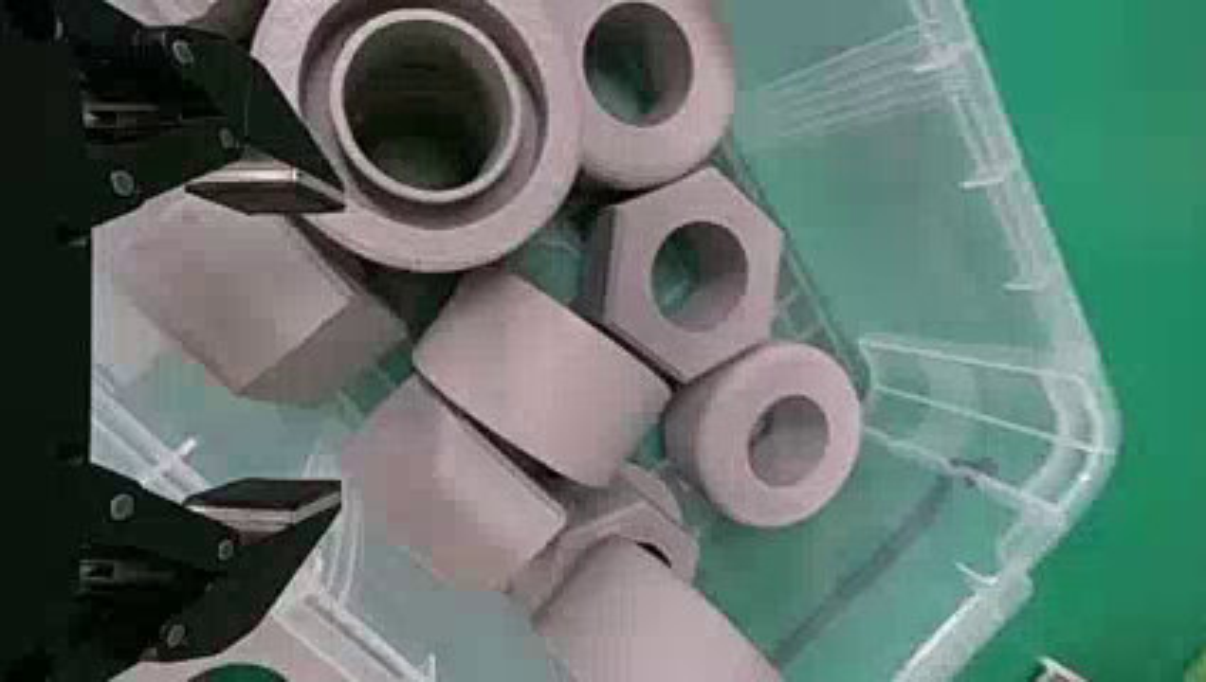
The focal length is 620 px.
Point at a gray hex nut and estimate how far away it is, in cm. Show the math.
Position in the image: (701, 211)
Edges: (617, 206), (754, 343)
Apparent size = √((754 - 617)² + (343 - 206)²) = 194 px
Physical size ≈ 9.3 cm
Depth = focal length × physical size / apparent size = 620 × 9.3 / 194 = 29.7 cm
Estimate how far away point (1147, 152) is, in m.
0.450
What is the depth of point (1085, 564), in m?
0.494
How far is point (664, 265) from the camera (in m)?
0.333
